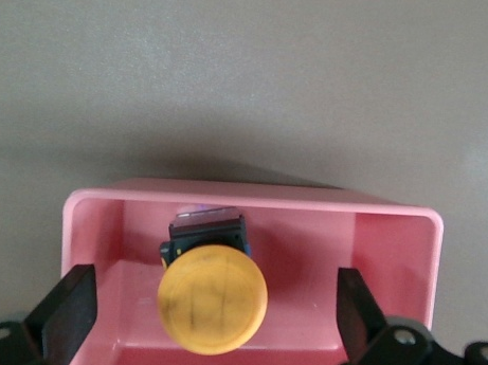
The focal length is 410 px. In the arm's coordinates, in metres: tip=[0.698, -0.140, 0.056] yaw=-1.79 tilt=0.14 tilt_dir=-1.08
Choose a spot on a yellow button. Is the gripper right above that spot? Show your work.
Yellow button: at (213, 293)
Where the gripper would land: (220, 277)
Error right in the picture ≈ -0.004 m
Error up in the picture ≈ 0.003 m
Picture right, in the arm's axes = (cos(yaw), sin(yaw)) = (cos(-1.79), sin(-1.79)) = (-0.217, -0.976)
Picture up, in the arm's axes = (-sin(yaw), cos(yaw)) = (0.976, -0.217)
Move = error right × picture right + error up × picture up = -0.004 × (-0.217, -0.976) + 0.003 × (0.976, -0.217) = (0.004, 0.003) m
Goal = tip + move = (0.698, -0.140) + (0.004, 0.003) = (0.702, -0.137) m
Distance to move = √(0.004² + 0.003²) = 0.005 m
Lined up (within 0.02 m)? 0.005 < 0.02, so yes
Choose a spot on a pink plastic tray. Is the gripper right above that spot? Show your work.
Pink plastic tray: at (306, 232)
Where the gripper would land: (220, 277)
Error right in the picture ≈ 0.051 m
Error up in the picture ≈ 0.000 m
Picture right, in the arm's axes = (cos(yaw), sin(yaw)) = (cos(-1.79), sin(-1.79)) = (-0.217, -0.976)
Picture up, in the arm's axes = (-sin(yaw), cos(yaw)) = (0.976, -0.217)
Move = error right × picture right + error up × picture up = 0.051 × (-0.217, -0.976) + 0.000 × (0.976, -0.217) = (-0.011, -0.050) m
Goal = tip + move = (0.698, -0.140) + (-0.011, -0.050) = (0.687, -0.190) m
Distance to move = √((-0.011)² + (-0.050)²) = 0.051 m
Lined up (within 0.02 m)? 0.051 ≥ 0.02, so no
